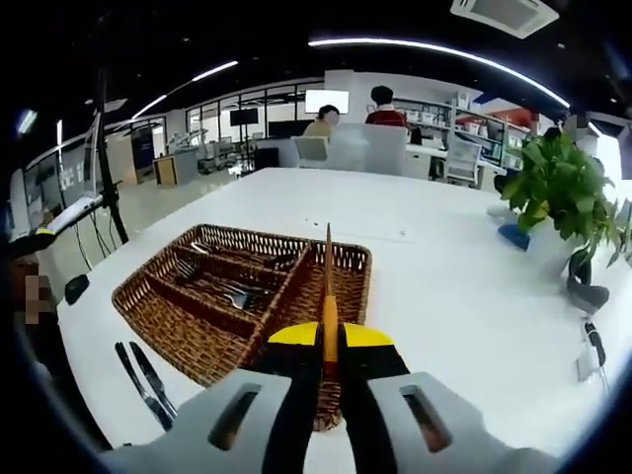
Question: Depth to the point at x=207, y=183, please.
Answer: 378.9cm

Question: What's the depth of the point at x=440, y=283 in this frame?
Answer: 30.3cm

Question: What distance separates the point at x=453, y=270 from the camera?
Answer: 33.2cm

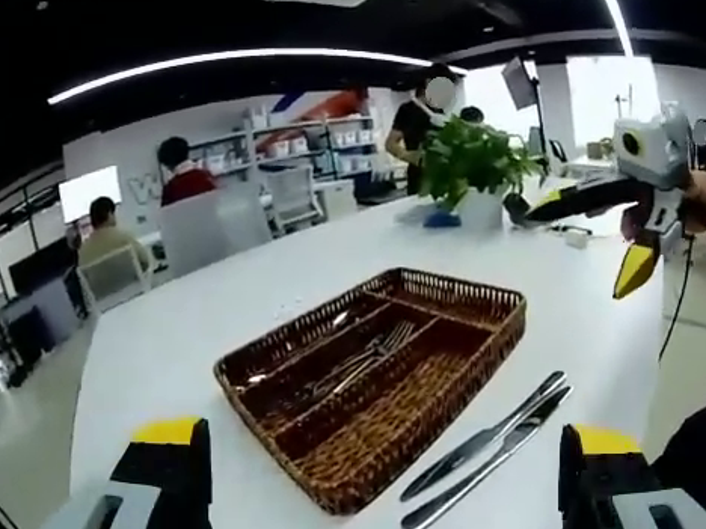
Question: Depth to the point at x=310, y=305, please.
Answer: 60.4cm

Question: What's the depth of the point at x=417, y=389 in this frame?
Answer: 32.8cm

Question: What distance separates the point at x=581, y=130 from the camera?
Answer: 340.6cm

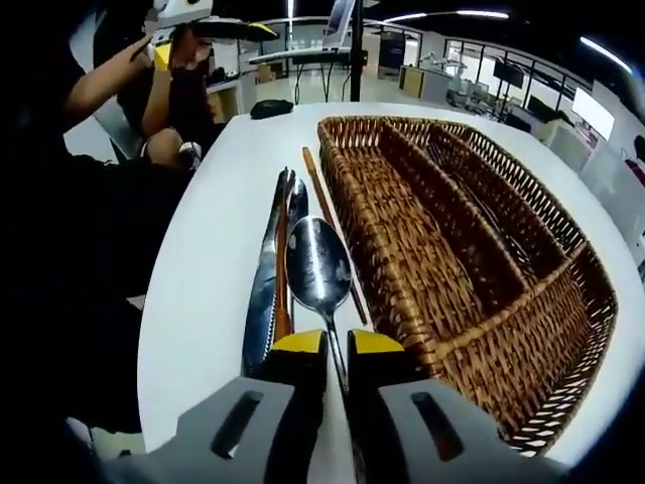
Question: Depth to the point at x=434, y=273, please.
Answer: 14.1cm

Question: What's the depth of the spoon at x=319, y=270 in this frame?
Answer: 13.4cm

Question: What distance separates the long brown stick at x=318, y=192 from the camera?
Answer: 20.9cm

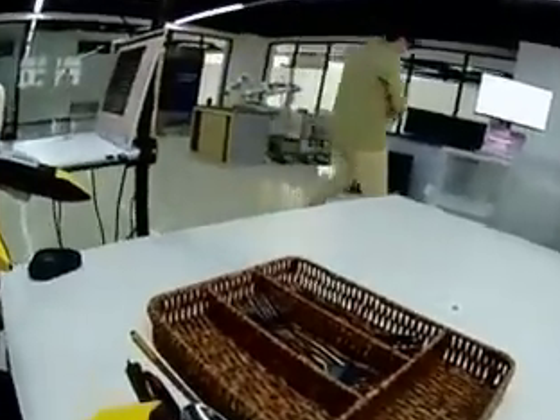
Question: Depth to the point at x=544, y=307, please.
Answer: 54.6cm

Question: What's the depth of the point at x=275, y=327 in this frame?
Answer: 45.9cm

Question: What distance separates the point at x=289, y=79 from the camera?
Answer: 592.7cm

